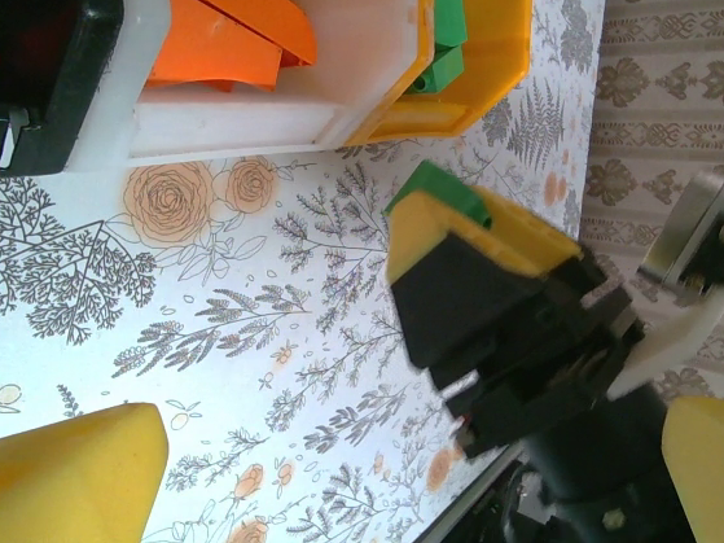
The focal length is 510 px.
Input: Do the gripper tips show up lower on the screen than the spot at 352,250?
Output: yes
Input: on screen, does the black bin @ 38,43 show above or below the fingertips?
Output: above
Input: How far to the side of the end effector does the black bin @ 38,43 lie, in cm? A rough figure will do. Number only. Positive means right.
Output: -9
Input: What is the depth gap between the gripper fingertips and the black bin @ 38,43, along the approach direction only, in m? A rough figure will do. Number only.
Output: 0.06
